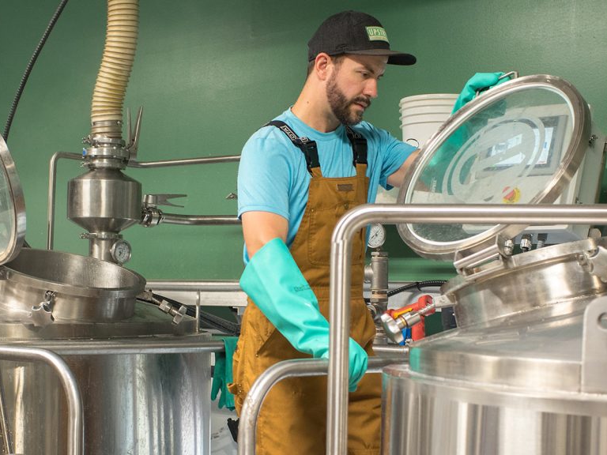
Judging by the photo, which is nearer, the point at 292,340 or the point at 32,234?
the point at 292,340

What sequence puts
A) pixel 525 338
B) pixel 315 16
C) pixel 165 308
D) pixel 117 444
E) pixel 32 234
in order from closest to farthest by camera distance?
1. pixel 525 338
2. pixel 117 444
3. pixel 165 308
4. pixel 315 16
5. pixel 32 234

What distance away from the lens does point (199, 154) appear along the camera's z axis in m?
3.52

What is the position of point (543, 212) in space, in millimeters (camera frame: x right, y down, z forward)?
(253, -16, 916)

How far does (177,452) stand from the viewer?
6.96 ft

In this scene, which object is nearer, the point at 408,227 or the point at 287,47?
the point at 408,227

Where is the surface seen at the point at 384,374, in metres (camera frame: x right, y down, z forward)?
(0.11, 0.21, 1.20)

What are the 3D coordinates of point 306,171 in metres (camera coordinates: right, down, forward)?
(0.01, -0.12, 1.78)

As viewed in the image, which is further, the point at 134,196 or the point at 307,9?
the point at 307,9

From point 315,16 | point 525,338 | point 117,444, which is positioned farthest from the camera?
point 315,16

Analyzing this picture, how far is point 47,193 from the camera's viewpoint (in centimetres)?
404

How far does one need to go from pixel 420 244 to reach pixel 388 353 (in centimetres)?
60

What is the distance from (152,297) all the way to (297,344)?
1101mm

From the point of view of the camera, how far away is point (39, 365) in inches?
75.1

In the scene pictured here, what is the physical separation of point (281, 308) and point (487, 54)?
5.32 ft

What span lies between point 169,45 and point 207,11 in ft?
0.75

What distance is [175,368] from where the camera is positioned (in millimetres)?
2103

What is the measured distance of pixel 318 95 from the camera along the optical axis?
184 centimetres

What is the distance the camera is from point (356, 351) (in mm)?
1367

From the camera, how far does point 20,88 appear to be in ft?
9.75

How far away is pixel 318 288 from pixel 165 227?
6.43 feet

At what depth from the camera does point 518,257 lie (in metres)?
1.34

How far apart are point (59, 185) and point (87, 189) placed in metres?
1.51
